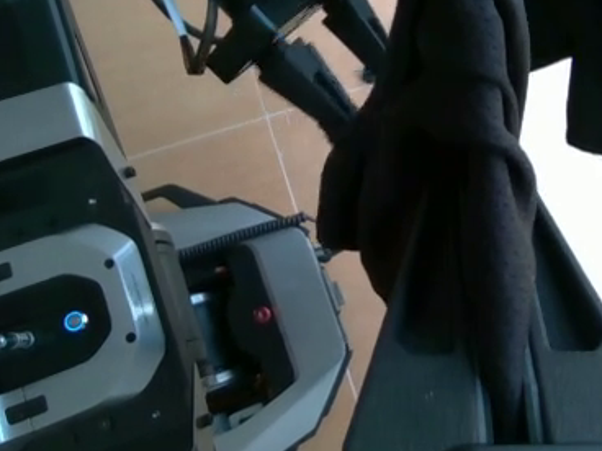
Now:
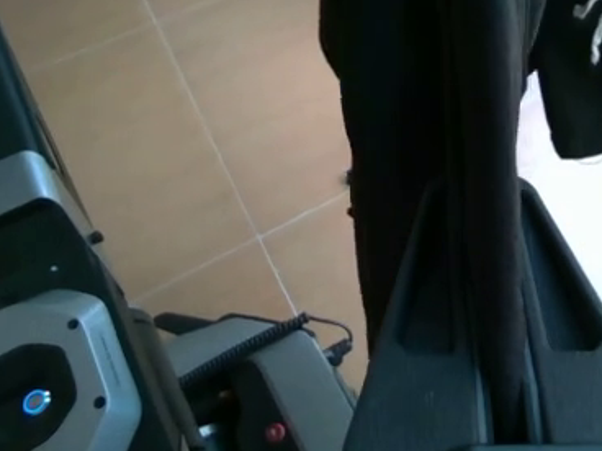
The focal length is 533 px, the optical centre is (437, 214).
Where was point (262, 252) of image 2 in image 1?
[268, 132]
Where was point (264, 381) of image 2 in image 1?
[256, 265]
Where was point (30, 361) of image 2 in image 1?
[70, 287]
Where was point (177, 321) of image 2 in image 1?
[181, 194]
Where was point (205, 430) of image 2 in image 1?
[199, 297]
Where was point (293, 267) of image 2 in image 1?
[296, 153]
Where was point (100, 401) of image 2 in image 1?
[131, 336]
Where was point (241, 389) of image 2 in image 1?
[235, 269]
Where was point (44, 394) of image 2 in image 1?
[82, 317]
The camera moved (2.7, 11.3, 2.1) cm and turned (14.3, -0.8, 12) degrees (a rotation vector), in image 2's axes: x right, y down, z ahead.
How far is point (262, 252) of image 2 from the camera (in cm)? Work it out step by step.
Match in image 1: (268, 132)
Lens distortion: small
With the camera's turn undone = (268, 132) rotated by (-14.3, 0.8, -12) degrees = (277, 301)
Shift in y = 301 - 252 = 49 px
Pixels from centre = 301 - 214 = 87 px
Depth = (focal length · move down - pixels from centre · move ahead) / shift = (533 · 11.3 - 87 · 2.1) / 49 = (6022.9 - 182.7) / 49 = 5840.2 / 49 = 119.2 cm
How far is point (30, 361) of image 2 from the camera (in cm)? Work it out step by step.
Match in image 1: (70, 287)
Lens distortion: small
With the camera's turn undone = (70, 287) rotated by (-14.3, 0.8, -12) degrees = (89, 511)
Shift in y = 511 - 361 = 150 px
Pixels from centre = 511 - 214 = 297 px
Depth = (focal length · move down - pixels from centre · move ahead) / shift = (533 · 11.3 - 297 · 2.1) / 150 = (6022.9 - 623.7) / 150 = 5399.2 / 150 = 36.0 cm
